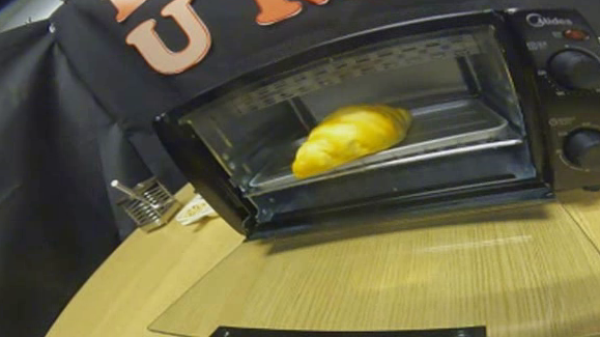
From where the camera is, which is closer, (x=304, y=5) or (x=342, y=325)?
(x=342, y=325)

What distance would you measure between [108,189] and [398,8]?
106.0cm

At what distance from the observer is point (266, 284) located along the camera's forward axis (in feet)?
0.977

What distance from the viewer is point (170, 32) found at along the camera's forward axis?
87.0 centimetres

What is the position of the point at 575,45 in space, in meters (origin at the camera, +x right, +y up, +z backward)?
(0.144, 0.095, -0.134)

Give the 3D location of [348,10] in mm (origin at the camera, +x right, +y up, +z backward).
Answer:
(90, 439, -726)

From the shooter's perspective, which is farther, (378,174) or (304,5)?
(304,5)

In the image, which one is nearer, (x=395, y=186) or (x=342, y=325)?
(x=342, y=325)

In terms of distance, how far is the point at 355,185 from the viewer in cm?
29.3

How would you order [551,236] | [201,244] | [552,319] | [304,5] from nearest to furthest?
[552,319], [551,236], [201,244], [304,5]

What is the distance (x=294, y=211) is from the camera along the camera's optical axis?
1.096ft

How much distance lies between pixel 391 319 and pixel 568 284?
11.9cm

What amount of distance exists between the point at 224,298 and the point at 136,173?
973 millimetres

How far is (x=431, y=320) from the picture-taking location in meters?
0.174

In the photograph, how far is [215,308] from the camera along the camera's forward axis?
299mm

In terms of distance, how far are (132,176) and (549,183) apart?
120.2 centimetres

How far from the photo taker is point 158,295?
400 mm

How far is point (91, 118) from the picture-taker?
1.038 metres

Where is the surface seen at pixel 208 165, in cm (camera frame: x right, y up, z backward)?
(-8.8, 0.7, -32.1)

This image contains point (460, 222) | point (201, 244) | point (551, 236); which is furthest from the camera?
point (201, 244)

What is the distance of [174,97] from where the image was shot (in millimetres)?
1005

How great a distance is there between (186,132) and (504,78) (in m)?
0.265
